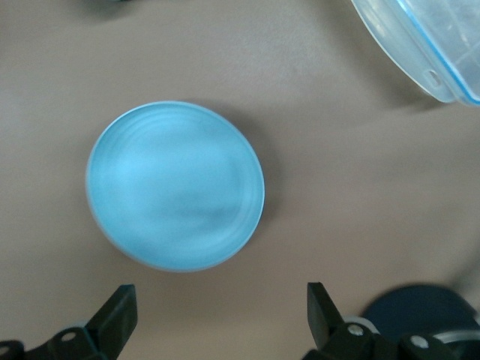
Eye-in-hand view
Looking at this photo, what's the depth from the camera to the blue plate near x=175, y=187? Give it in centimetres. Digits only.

33.9

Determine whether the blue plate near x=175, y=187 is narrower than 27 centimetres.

yes

